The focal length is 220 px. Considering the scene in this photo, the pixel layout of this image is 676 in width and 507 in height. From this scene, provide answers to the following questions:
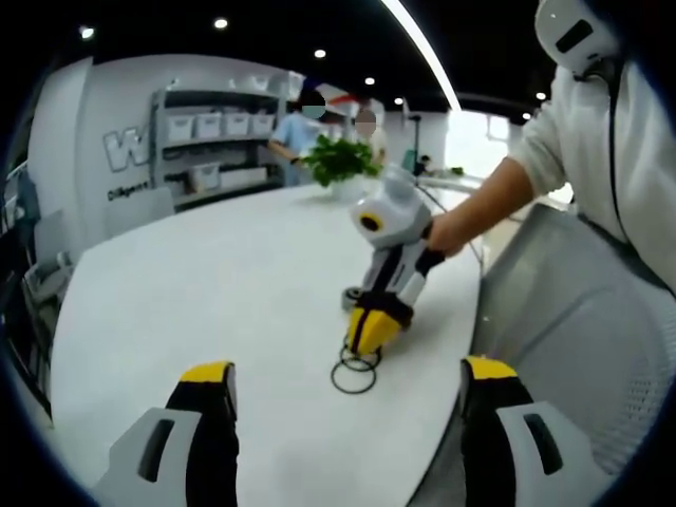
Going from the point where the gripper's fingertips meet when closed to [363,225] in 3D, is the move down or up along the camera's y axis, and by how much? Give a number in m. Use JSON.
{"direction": "up", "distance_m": 0.097}

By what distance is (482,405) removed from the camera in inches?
2.55

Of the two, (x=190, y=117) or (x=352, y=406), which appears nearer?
(x=352, y=406)

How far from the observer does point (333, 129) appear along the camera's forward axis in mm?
3213

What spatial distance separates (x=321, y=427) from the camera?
15.0 cm

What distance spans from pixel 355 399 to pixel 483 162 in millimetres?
5481

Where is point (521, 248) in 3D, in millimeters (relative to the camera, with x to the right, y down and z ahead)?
(319, -19, 313)

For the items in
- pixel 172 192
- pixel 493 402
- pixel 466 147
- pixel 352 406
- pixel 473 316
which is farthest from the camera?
pixel 466 147

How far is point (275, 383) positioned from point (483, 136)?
566.6 centimetres

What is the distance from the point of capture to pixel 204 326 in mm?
247

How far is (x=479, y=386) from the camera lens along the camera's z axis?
7.5 cm

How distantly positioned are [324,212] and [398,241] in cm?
58.5

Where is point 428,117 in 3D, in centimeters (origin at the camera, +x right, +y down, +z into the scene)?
(204.3, -343.8, 441.4)

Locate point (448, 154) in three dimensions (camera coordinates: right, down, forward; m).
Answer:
(2.427, -2.435, 4.443)

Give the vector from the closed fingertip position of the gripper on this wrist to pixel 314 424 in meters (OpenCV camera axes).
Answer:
(-0.029, 0.082, 0.037)

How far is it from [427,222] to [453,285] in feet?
0.59

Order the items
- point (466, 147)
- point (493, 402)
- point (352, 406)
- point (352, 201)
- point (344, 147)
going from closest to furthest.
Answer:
point (493, 402) → point (352, 406) → point (344, 147) → point (352, 201) → point (466, 147)

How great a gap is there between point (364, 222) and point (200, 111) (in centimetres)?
285.3

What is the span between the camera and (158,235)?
1.924ft

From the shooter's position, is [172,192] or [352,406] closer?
[352,406]

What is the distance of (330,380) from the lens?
0.20 m

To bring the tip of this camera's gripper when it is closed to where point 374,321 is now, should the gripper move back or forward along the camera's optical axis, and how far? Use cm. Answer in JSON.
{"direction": "forward", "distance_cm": 9.6}

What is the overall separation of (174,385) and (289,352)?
14.1cm

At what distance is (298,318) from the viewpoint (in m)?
0.28

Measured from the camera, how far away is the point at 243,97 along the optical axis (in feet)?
6.00

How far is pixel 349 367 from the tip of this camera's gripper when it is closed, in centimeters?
11.2
